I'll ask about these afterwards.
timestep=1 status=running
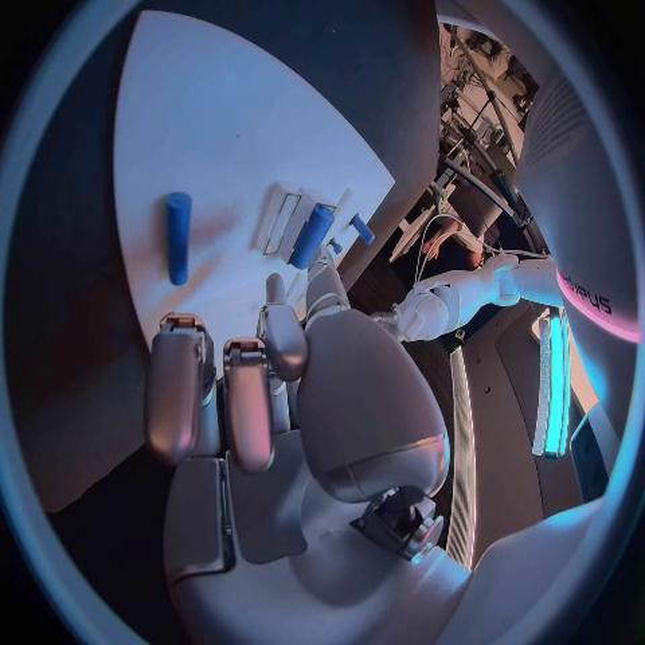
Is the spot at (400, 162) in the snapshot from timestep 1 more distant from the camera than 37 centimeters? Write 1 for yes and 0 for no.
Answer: 0
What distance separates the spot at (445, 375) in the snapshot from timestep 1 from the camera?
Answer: 214.5 centimeters.
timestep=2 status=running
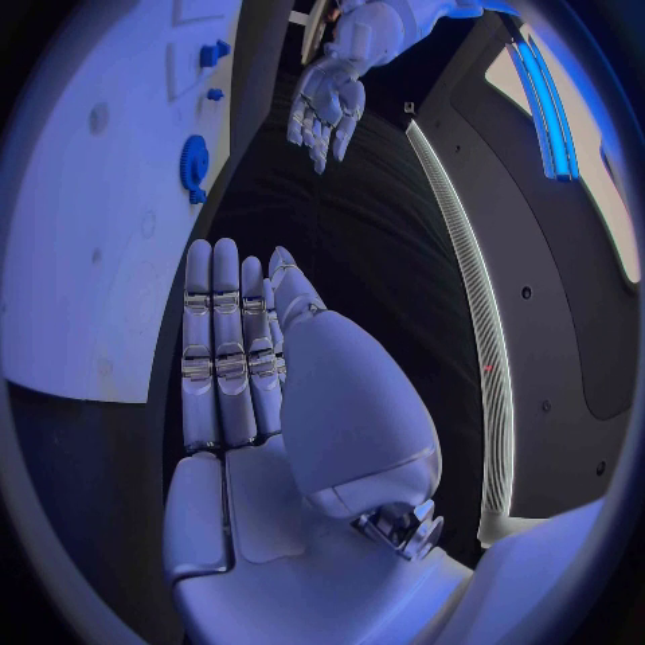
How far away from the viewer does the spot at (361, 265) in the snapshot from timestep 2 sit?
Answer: 88.2 centimeters.
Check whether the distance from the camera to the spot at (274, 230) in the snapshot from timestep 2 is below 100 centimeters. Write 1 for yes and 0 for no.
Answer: 1
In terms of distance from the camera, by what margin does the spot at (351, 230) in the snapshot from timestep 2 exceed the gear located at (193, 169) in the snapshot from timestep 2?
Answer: 76.0 centimeters.
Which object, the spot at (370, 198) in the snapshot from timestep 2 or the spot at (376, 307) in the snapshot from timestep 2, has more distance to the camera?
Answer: The spot at (370, 198) in the snapshot from timestep 2.
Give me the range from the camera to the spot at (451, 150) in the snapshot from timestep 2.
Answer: 141.0 centimeters.
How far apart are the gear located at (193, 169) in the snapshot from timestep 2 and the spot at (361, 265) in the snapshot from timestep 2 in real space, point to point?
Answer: 81.2 centimeters.
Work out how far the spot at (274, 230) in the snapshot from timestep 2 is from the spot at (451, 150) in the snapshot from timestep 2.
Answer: 232.1 centimeters.
